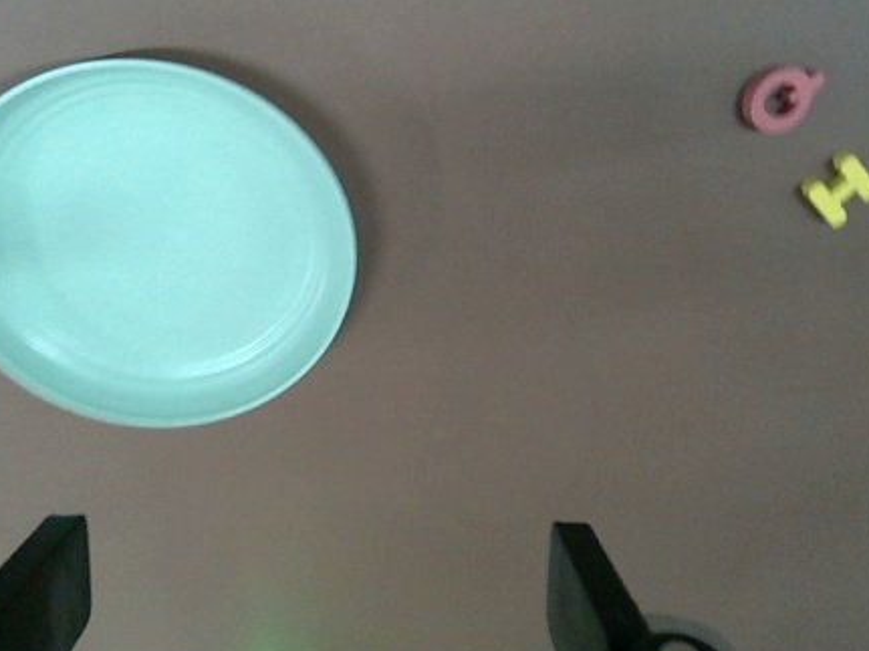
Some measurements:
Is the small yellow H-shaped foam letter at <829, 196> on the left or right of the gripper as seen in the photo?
right
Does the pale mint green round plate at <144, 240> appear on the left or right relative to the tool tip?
left
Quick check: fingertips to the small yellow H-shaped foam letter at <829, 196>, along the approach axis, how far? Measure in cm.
26.3 cm
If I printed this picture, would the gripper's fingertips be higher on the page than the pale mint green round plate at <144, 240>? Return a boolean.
false
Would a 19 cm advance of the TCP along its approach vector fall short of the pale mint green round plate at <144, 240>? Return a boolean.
true
